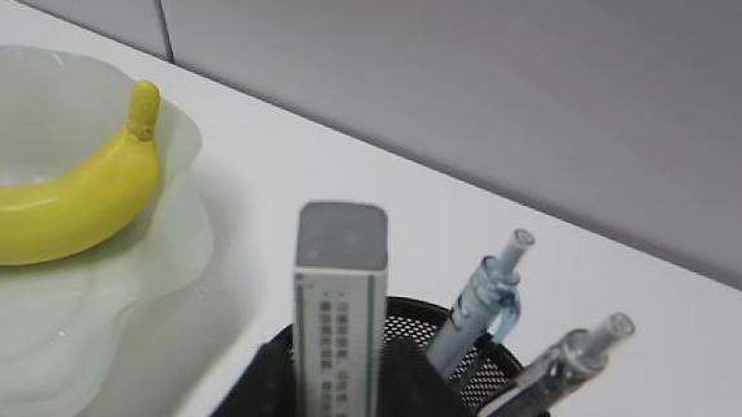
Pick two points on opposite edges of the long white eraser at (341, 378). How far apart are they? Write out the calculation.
Physical span ≈ 1.5 cm
Edges: (296, 378), (378, 378)
Span in pixels = 378 - 296 = 82 px
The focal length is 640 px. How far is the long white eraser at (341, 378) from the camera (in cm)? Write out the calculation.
Depth = focal length × physical span / span in pixels = 640 × 1.5 / 82 = 11.7 cm
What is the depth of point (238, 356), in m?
0.27
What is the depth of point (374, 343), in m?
0.11
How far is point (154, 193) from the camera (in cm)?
28.5
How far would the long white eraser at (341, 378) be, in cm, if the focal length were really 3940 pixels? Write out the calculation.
Depth = focal length × physical span / span in pixels = 3940 × 1.5 / 82 = 72.1 cm
